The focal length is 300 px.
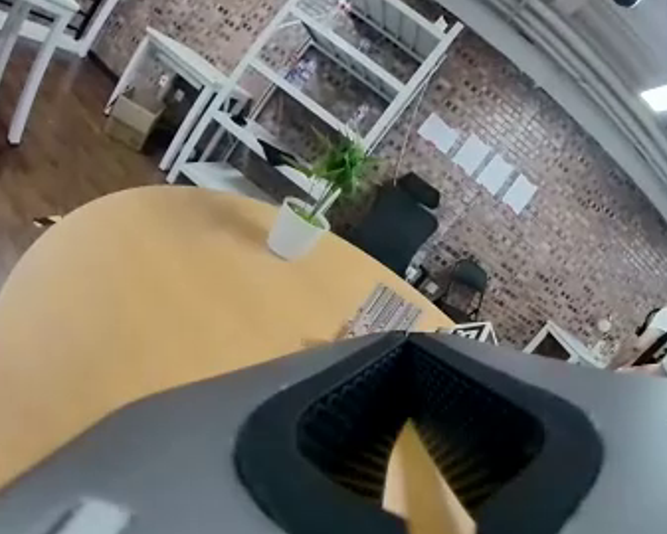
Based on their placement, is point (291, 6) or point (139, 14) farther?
point (139, 14)

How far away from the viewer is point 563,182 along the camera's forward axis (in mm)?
2064

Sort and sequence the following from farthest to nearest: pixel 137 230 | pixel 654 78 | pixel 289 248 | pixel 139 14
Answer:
pixel 139 14 > pixel 654 78 > pixel 289 248 > pixel 137 230

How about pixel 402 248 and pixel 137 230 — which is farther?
pixel 402 248

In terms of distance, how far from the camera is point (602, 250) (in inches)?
86.59

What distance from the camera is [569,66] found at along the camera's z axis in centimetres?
147.2

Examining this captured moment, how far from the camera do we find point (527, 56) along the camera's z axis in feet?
5.67

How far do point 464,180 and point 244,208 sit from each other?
2.04 meters

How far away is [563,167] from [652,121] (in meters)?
0.86

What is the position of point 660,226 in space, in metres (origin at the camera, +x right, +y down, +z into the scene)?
(3.353, -0.184, 1.994)

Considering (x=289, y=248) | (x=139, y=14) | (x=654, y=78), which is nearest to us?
(x=289, y=248)

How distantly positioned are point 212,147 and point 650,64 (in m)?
3.74

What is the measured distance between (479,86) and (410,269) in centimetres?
162.0

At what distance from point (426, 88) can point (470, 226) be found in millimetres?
1235

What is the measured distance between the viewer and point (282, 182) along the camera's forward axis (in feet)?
8.09

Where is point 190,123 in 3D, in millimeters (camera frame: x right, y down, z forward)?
(-1017, -918, 1856)

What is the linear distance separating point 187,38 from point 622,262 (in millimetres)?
4797

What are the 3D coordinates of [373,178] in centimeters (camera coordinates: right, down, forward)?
(30.9, -70.6, 232.9)

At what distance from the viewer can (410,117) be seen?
2110 millimetres

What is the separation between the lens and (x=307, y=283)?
0.63 metres

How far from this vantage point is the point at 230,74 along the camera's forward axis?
222.2 centimetres

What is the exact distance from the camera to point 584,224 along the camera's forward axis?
7.057 feet

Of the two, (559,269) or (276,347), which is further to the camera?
(559,269)
